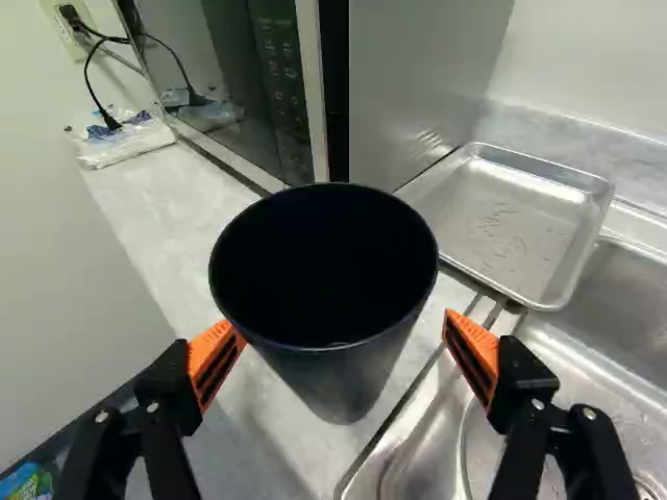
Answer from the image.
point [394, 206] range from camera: 12.4 centimetres.
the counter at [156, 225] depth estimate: 38.3 centimetres.
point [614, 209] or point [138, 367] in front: Point [614, 209].
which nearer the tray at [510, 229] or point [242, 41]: Point [242, 41].
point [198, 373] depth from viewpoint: 12.3 centimetres.
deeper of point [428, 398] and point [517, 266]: Point [517, 266].
